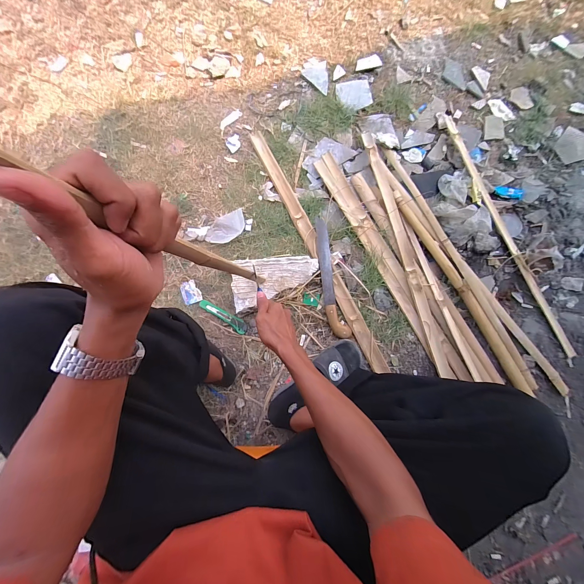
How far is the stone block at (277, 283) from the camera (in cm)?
69.2
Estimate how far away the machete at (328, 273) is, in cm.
70.7
